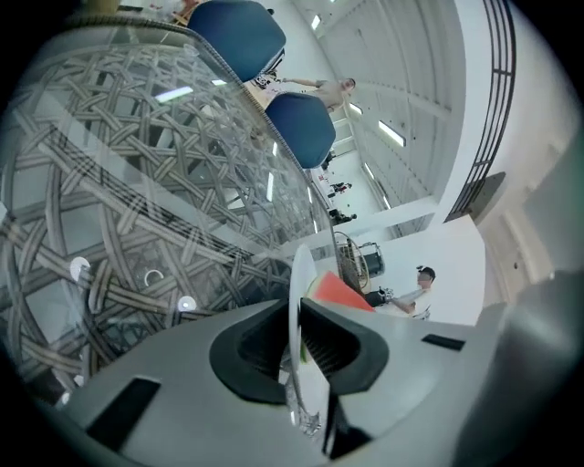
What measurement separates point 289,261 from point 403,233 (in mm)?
5056

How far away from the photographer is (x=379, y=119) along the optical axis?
287.0cm

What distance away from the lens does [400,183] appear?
3363 mm

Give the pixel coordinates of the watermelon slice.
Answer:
(340, 291)

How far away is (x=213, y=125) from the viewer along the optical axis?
0.390 ft

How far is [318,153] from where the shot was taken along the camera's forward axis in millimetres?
735

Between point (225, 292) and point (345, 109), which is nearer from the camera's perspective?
point (225, 292)

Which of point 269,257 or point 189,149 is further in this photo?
point 269,257

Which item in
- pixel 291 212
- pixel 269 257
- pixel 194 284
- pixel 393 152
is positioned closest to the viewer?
pixel 194 284

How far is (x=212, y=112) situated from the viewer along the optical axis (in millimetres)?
118

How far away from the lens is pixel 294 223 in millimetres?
232

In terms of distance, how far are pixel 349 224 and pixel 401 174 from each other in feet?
8.01

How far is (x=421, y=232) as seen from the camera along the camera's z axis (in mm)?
2435

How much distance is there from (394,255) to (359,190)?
328.2 cm

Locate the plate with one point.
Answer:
(297, 291)

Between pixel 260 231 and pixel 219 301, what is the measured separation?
0.08 meters

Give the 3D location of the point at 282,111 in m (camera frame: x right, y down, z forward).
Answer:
(-0.059, -0.605, 0.571)

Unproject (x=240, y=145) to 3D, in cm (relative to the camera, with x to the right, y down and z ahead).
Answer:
(-6.9, -11.1, 15.5)

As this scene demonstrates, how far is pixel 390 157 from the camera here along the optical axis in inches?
130.99
